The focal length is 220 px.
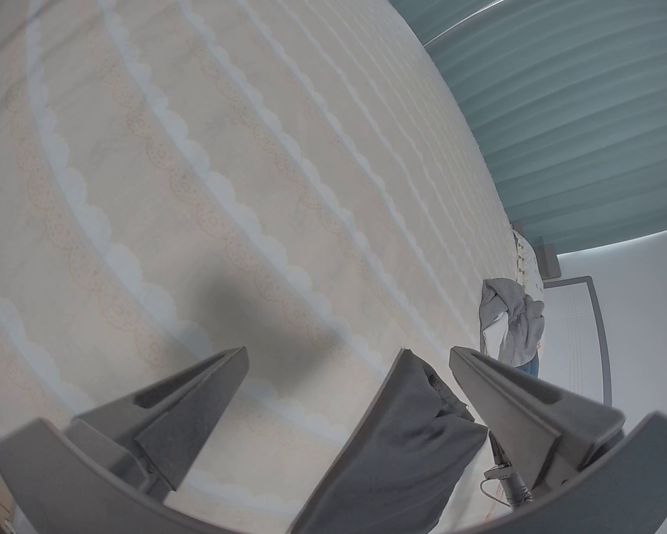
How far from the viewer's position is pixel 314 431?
15.8 cm

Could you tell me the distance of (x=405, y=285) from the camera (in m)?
0.256

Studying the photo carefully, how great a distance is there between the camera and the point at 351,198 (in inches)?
8.50

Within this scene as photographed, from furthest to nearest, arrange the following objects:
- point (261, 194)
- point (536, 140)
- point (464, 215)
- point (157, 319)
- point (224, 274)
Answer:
1. point (536, 140)
2. point (464, 215)
3. point (261, 194)
4. point (224, 274)
5. point (157, 319)

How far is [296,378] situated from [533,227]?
190.7 centimetres

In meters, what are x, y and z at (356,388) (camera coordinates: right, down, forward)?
(0.020, 0.112, 0.191)

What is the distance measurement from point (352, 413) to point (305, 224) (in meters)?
0.173

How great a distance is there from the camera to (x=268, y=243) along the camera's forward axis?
156mm

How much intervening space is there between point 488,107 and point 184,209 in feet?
5.107

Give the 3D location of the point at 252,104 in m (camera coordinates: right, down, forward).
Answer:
(-0.071, -0.137, 0.155)

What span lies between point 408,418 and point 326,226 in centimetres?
20.7

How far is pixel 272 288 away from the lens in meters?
0.155

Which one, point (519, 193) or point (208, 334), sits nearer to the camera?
point (208, 334)

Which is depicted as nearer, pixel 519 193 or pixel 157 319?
pixel 157 319

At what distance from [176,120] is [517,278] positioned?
4.179 feet

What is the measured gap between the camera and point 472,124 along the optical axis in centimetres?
104.0

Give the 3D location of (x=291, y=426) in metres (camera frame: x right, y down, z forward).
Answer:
(-0.032, 0.120, 0.147)

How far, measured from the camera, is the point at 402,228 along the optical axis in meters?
0.268

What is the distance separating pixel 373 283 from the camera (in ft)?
0.724

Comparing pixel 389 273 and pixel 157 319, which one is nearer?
pixel 157 319

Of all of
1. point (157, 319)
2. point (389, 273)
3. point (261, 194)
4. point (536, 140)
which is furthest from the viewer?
point (536, 140)

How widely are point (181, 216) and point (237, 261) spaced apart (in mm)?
46

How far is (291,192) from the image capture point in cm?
17.3
